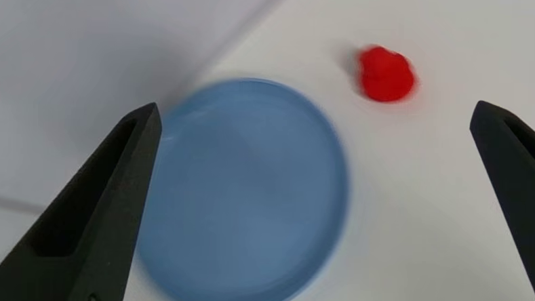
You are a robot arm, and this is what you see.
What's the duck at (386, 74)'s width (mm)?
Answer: That'd be about 49mm.
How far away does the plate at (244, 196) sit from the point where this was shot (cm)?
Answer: The plate at (244, 196) sits about 38cm away.
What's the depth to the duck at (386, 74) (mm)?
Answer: Maybe 354mm.
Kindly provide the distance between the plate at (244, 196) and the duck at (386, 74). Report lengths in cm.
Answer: The distance is about 16cm.
